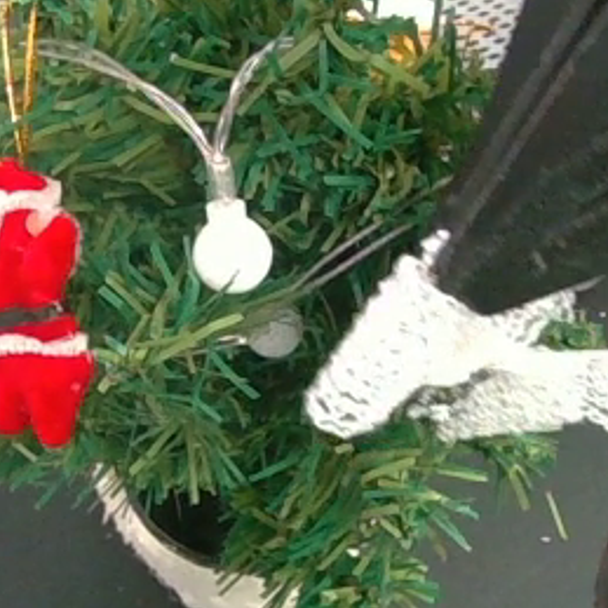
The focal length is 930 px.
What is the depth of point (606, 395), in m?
0.16
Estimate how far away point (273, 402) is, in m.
0.23
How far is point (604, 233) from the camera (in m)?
0.15
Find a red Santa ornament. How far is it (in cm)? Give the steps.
Pixel: (29, 348)
Edge pixels: (9, 159), (42, 444)
Size in pixels = √((42 − 9)² + (444 − 159)²) = 287 px
Physical size ≈ 5.6 cm
Depth = focal length × physical size ÷ size in pixels = 930 × 5.6 ÷ 287 = 18.1 cm
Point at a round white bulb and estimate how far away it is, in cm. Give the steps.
Pixel: (231, 250)
Edge pixels: (232, 200), (232, 292)
Size in pixels = 292 − 200 = 92 px
Physical size ≈ 1.7 cm
Depth = focal length × physical size ÷ size in pixels = 930 × 1.7 ÷ 92 = 17.2 cm
